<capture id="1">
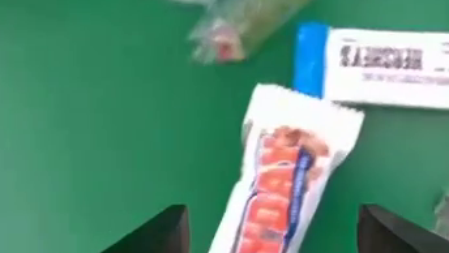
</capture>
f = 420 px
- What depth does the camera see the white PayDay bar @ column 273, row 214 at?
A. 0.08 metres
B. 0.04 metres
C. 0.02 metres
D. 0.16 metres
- D. 0.16 metres
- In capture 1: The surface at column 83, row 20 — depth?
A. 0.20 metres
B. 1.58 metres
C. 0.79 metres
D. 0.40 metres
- A. 0.20 metres
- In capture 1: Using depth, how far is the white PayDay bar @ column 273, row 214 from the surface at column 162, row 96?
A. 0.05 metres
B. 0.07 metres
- B. 0.07 metres
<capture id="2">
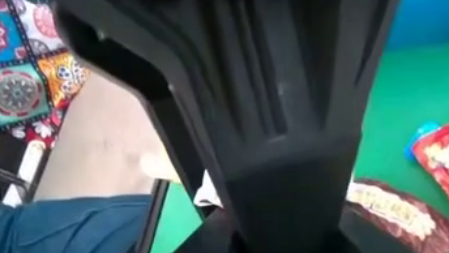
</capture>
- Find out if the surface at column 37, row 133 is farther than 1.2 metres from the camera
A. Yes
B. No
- A. Yes
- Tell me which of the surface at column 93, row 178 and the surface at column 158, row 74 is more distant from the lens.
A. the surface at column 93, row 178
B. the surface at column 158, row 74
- A. the surface at column 93, row 178
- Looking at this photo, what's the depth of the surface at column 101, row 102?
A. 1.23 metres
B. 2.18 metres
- B. 2.18 metres
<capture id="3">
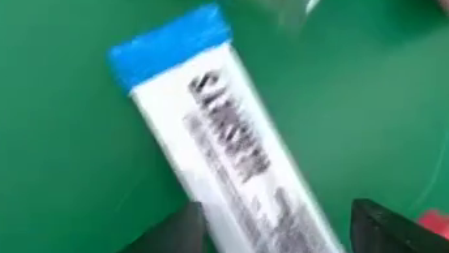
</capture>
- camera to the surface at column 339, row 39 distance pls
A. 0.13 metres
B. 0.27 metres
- A. 0.13 metres
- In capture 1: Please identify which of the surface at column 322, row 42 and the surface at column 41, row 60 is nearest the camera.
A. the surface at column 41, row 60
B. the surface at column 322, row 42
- B. the surface at column 322, row 42
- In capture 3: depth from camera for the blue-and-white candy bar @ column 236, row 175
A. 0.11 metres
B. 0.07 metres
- A. 0.11 metres
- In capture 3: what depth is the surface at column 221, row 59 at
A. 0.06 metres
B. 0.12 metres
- B. 0.12 metres
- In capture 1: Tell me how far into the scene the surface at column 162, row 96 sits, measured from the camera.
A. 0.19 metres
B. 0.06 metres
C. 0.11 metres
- A. 0.19 metres
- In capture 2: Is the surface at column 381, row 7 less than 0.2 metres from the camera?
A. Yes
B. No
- A. Yes
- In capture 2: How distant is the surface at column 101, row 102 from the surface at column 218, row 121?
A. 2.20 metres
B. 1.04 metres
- A. 2.20 metres
